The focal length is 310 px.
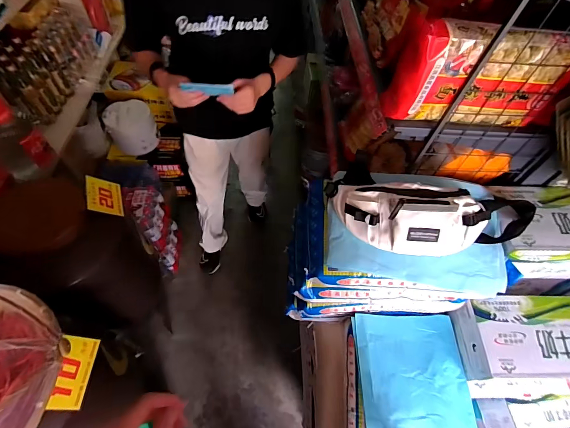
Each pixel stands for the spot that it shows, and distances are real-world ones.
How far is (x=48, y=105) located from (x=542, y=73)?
5.601ft

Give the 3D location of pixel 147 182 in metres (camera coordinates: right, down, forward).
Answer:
(-0.727, -0.169, 1.649)

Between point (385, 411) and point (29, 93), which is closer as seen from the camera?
point (385, 411)

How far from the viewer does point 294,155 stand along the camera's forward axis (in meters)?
2.345

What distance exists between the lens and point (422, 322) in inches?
34.99

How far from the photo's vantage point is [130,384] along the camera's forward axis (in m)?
1.179

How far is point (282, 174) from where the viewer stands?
2.470 m

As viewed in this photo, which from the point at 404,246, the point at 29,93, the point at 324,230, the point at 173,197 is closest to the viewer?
the point at 404,246

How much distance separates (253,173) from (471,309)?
1.100 m

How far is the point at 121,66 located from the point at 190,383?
1.770m

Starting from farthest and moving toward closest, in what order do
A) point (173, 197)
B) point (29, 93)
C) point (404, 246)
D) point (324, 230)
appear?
point (173, 197)
point (29, 93)
point (324, 230)
point (404, 246)

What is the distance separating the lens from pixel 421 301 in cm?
79.8

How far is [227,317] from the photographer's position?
66.56 inches

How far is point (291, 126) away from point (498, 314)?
182.5 centimetres

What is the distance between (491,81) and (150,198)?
144.0 cm

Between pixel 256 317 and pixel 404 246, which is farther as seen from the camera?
pixel 256 317

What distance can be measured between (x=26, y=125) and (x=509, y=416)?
210.7 cm

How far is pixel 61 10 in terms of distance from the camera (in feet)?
5.135

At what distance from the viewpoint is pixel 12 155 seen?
3.654 feet

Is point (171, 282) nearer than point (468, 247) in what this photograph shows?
No

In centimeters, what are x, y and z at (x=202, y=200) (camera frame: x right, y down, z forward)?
(-39.5, -6.5, 149.3)

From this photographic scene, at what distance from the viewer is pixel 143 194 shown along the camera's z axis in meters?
1.528

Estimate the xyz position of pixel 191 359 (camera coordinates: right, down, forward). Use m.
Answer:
(-0.478, 0.743, 1.596)
